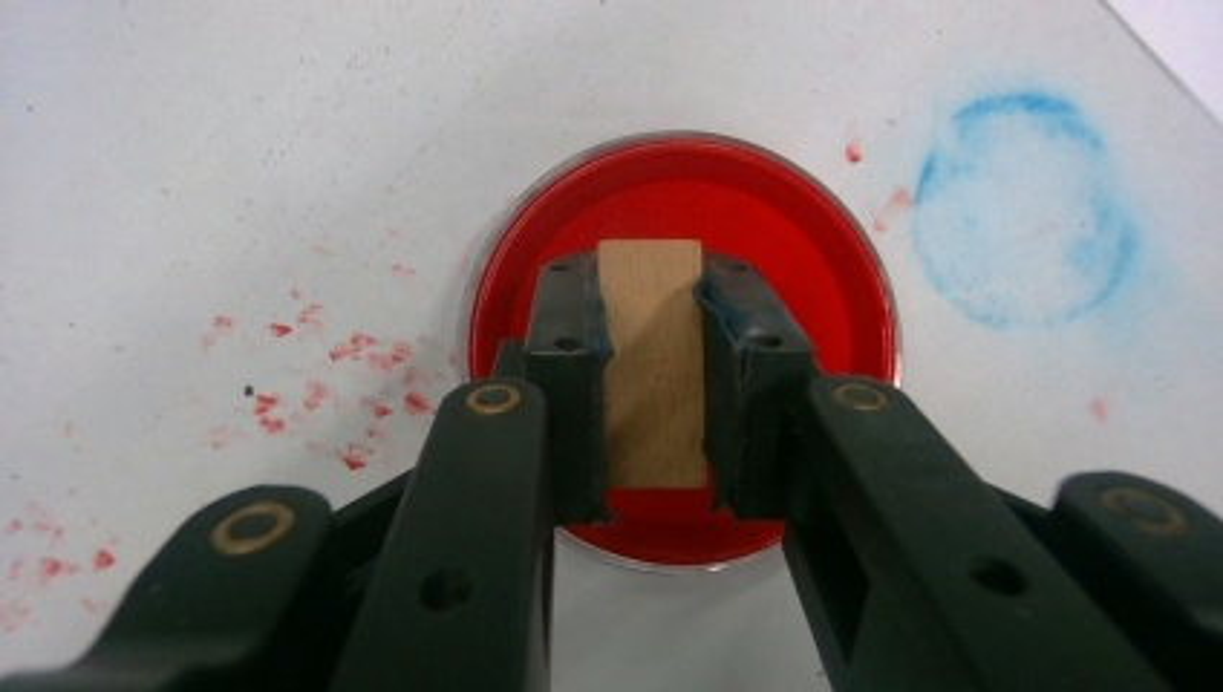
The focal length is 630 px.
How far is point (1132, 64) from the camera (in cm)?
12.9
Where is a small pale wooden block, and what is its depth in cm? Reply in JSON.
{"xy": [647, 266], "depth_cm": 9.8}
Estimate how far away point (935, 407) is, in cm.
12.5
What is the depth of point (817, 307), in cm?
11.3
